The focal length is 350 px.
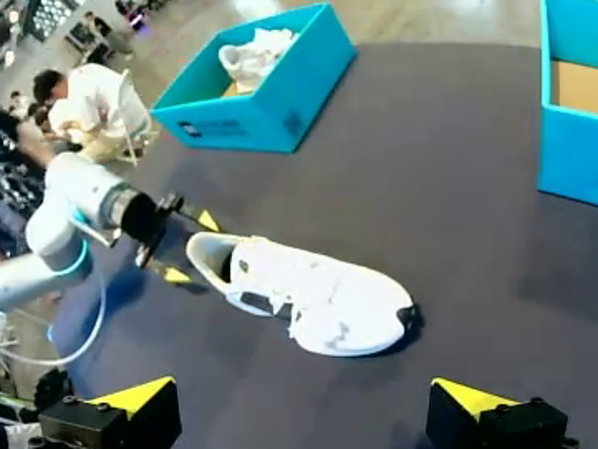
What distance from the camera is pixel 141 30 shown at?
243.35 inches

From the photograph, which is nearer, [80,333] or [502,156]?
[502,156]

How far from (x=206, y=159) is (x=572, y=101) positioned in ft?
2.383

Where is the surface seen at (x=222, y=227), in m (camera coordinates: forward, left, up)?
(0.610, 0.135, -0.005)

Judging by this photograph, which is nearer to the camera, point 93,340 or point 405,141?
point 405,141

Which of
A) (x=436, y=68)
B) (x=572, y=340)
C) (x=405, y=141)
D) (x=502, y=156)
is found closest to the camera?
(x=572, y=340)

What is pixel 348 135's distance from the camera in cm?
57.6

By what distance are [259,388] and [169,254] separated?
34.6 cm

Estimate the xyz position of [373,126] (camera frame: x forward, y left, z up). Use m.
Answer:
(0.557, -0.123, 0.164)

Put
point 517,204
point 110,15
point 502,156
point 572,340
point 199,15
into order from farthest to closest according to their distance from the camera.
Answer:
point 110,15
point 199,15
point 502,156
point 517,204
point 572,340

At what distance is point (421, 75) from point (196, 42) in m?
4.151

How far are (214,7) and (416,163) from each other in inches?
213.95

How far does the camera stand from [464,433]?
78 millimetres

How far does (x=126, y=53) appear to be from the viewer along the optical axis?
579.5 centimetres

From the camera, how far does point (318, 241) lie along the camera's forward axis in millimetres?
493

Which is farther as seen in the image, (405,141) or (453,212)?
(405,141)

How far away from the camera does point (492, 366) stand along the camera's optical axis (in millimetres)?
300

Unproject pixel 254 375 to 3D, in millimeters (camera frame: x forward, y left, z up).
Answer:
(432, 61, -200)

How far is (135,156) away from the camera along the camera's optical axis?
2.253m

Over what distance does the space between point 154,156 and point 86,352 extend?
1.827 ft

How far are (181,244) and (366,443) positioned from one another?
1.599 ft

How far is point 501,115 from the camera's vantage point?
44.7 centimetres

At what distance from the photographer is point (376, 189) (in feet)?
1.606
